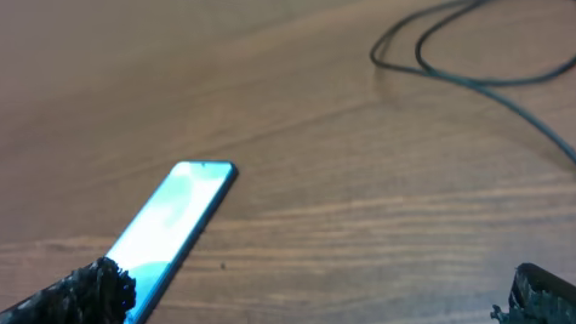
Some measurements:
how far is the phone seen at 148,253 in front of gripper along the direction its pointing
In the pointing direction, the distance still to close between the jaws and the phone seen at 148,253 is 16.7 cm.
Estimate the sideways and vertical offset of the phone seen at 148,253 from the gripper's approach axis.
Aligning the claw with the phone seen at 148,253 in the gripper's frame takes 13.5 cm left and 13.7 cm down.
